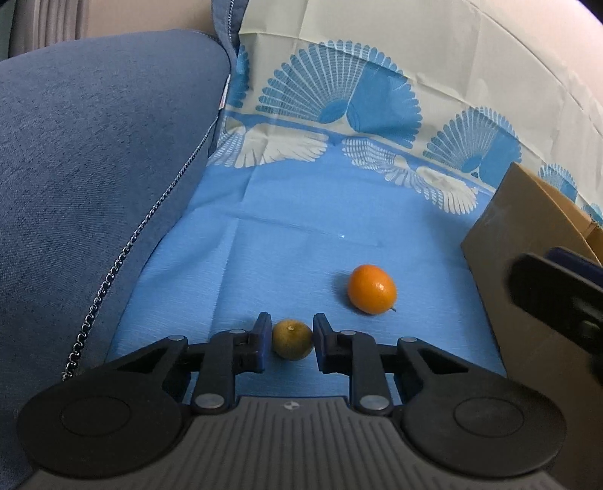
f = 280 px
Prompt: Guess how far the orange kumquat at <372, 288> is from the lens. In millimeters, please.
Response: About 201 mm

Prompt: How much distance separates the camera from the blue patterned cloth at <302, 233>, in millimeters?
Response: About 263 mm

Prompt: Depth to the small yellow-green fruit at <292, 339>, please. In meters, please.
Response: About 0.152 m

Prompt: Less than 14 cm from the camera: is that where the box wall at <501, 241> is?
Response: No

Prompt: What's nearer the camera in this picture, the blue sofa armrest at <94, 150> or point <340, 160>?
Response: The blue sofa armrest at <94, 150>

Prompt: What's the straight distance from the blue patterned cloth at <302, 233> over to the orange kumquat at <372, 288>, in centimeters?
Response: About 9.2 cm

